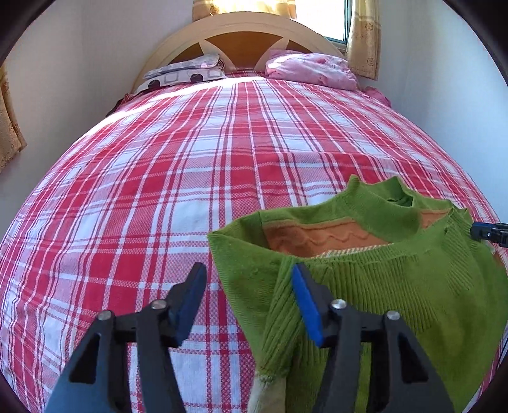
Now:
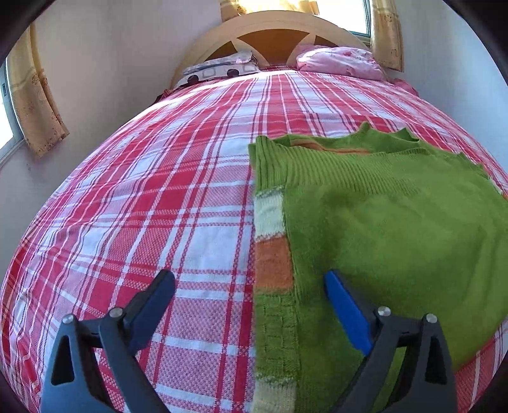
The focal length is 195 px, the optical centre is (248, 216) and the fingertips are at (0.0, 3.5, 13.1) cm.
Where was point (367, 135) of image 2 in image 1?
[355, 197]
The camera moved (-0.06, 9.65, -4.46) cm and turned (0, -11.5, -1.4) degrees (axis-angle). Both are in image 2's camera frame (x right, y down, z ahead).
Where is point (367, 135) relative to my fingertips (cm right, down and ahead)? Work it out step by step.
Same point in image 1: (355, 197)
Lens distortion: too large to triangulate
Estimated depth ≈ 22.3 cm
Right of the camera ≈ 17.0 cm
Down from the camera ≈ -11.6 cm
Offset = (right, down, depth) − fingertips = (17.0, -11.6, 22.3) − (0.0, 3.5, 13.1) = (17.0, -15.1, 9.2) cm
Between the fingers? no
